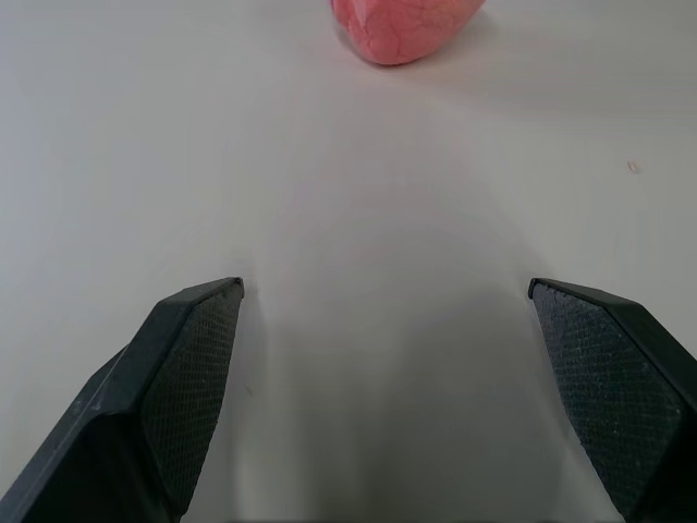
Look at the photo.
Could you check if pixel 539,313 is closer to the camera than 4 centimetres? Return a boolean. false
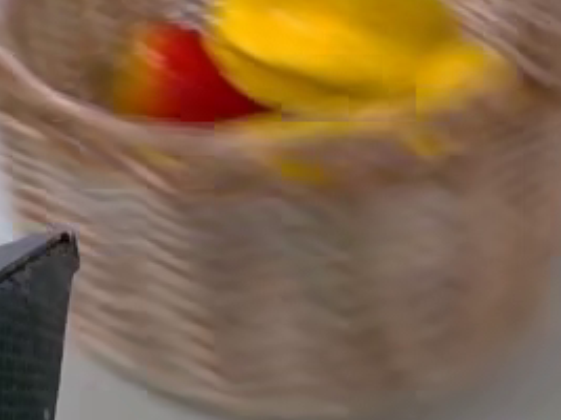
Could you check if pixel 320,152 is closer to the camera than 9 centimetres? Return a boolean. false
